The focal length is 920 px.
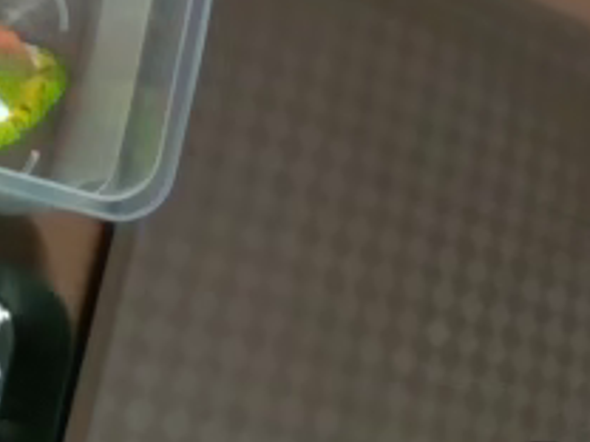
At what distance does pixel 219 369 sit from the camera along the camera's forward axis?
40.5 cm

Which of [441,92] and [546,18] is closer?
[441,92]

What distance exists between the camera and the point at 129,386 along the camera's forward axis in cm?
38.1

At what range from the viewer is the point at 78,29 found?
15.10 inches

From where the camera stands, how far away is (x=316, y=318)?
43.7 cm

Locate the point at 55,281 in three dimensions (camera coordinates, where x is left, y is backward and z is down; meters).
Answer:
(0.097, -0.368, 0.025)

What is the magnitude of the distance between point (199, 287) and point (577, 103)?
25.4 centimetres

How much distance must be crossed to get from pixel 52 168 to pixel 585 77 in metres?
0.318

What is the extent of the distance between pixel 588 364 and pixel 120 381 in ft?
0.858

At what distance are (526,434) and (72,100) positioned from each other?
28.0 centimetres

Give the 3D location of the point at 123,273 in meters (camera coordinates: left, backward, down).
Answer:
(0.072, -0.385, 0.022)

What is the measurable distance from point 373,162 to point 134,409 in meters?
0.169

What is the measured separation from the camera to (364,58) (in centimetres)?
47.0

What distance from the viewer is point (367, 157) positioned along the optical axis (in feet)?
1.520

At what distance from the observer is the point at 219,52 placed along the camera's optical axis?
42.4 cm

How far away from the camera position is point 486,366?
488 mm

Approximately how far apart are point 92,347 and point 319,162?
0.143m

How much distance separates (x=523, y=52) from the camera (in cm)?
52.8

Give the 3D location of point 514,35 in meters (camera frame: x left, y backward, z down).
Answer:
(-0.111, -0.526, -0.099)
